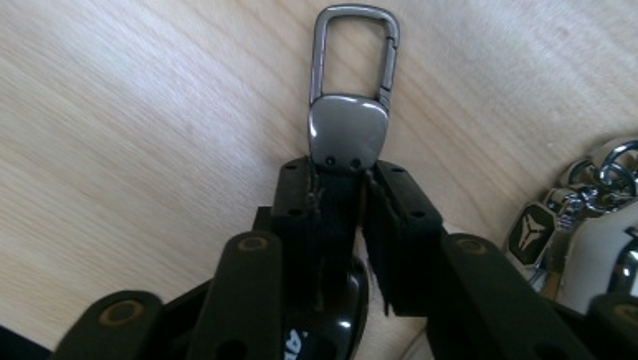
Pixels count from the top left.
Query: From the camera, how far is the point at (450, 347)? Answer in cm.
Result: 6.5 cm.
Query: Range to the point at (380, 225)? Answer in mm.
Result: 79 mm.
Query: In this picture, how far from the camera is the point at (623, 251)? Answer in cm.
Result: 8.0 cm.
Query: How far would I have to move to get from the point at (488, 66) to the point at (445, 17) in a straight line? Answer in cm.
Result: 1.8 cm.
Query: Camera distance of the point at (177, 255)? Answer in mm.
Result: 116 mm.
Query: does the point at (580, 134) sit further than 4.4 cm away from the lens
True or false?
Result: True.
